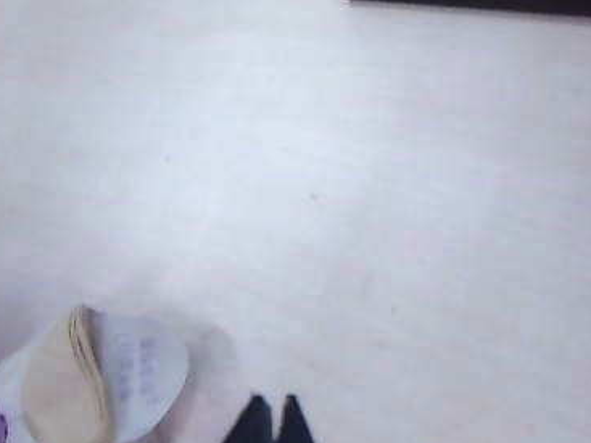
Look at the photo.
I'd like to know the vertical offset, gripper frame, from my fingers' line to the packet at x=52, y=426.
115 millimetres down.

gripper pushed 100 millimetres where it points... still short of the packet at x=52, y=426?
No.

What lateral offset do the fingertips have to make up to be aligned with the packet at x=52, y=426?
84 millimetres to the left.

